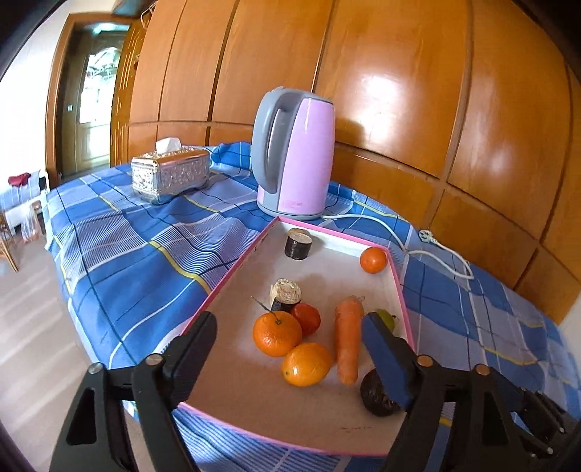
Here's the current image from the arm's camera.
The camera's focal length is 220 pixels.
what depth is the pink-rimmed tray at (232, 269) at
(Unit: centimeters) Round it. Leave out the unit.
22
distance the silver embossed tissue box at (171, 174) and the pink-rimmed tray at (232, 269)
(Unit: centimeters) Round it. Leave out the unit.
32
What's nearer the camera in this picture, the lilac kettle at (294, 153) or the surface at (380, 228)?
lilac kettle at (294, 153)
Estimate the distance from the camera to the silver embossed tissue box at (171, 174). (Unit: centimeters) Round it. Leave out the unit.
40
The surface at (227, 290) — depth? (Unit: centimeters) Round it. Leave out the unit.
21
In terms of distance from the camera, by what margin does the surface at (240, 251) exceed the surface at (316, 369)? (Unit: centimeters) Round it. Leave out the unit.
16
